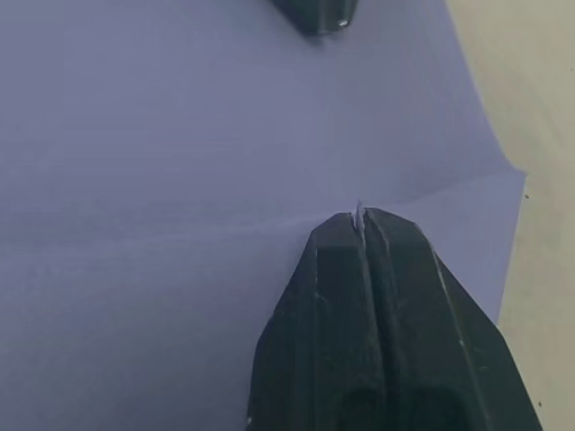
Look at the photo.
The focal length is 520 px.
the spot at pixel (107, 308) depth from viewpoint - 3 inches
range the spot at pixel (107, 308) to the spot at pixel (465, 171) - 3 inches
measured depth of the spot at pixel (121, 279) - 3 inches
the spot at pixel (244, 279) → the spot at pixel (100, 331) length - 1 inch
